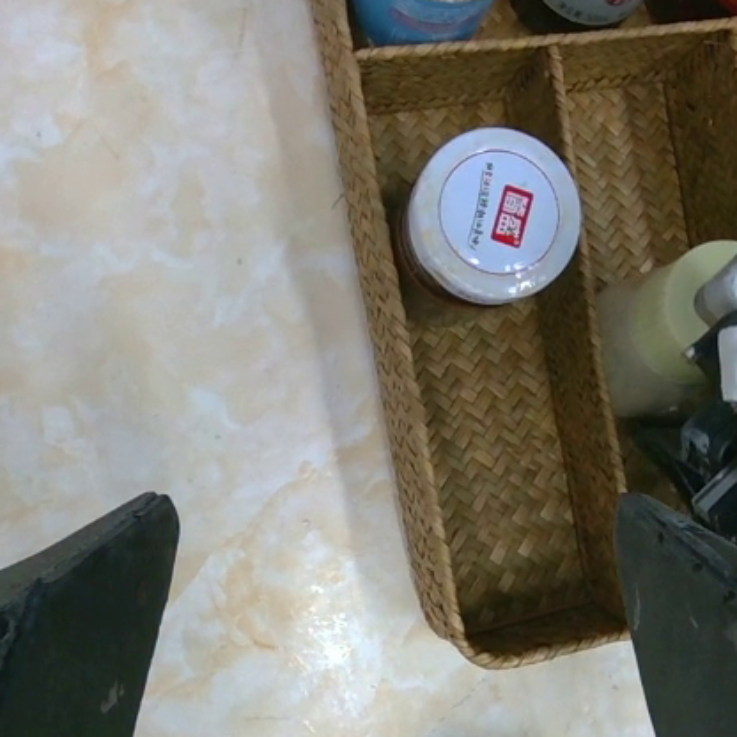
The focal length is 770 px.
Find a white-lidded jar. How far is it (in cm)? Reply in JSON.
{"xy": [491, 222], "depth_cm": 27.0}
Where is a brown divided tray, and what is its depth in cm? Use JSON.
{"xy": [714, 119], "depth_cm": 35.1}
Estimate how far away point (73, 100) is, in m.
0.340
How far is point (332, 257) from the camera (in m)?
0.359
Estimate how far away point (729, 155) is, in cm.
34.5
